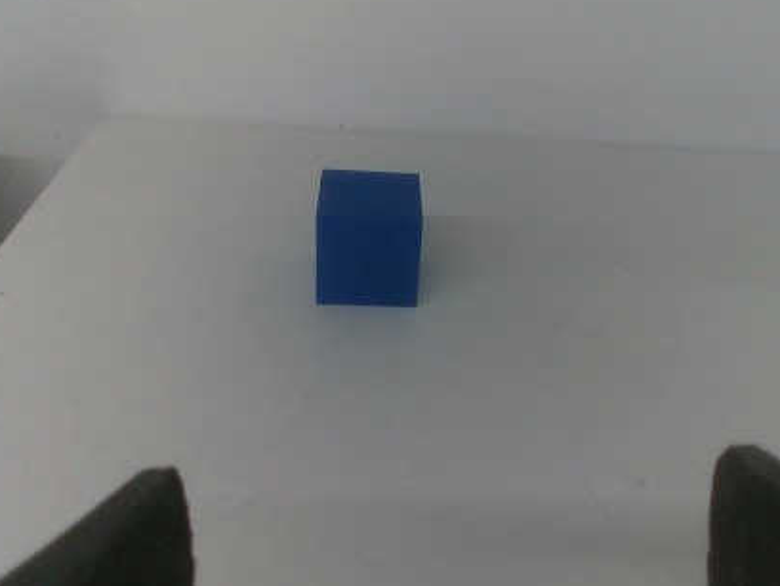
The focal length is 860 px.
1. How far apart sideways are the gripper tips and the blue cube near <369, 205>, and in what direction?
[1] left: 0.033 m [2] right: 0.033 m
1
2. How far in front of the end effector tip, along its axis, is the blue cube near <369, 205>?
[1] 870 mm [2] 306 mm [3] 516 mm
2
